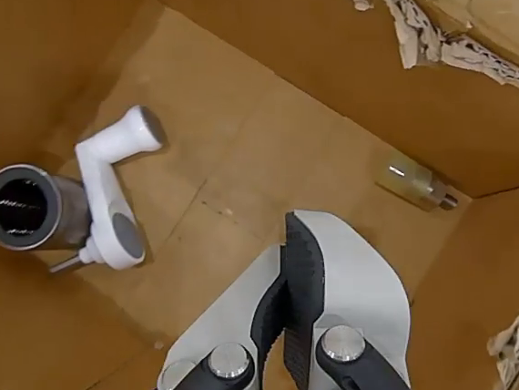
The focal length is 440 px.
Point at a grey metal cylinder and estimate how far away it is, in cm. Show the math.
Position in the image: (24, 216)
Endpoints: (35, 166), (35, 250)
Span in pixels = 250 - 166 = 84 px
Physical span ~ 5.0 cm
Depth = focal length * physical span / span in pixels = 440 * 5.0 / 84 = 26.2 cm
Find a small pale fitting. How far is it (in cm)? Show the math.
Position in the image: (413, 182)
Endpoints: (381, 164), (455, 207)
Span in pixels = sqrt((455 - 381)**2 + (207 - 164)**2) = 86 px
Physical span ~ 6.3 cm
Depth = focal length * physical span / span in pixels = 440 * 6.3 / 86 = 32.2 cm
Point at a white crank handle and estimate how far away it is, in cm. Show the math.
Position in the image: (108, 192)
Endpoints: (100, 262), (126, 112)
Span in pixels = sqrt((126 - 100)**2 + (262 - 112)**2) = 152 px
Physical span ~ 10.6 cm
Depth = focal length * physical span / span in pixels = 440 * 10.6 / 152 = 30.7 cm
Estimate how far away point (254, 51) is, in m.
0.32
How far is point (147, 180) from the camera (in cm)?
32.7
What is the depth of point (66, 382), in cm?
22.2
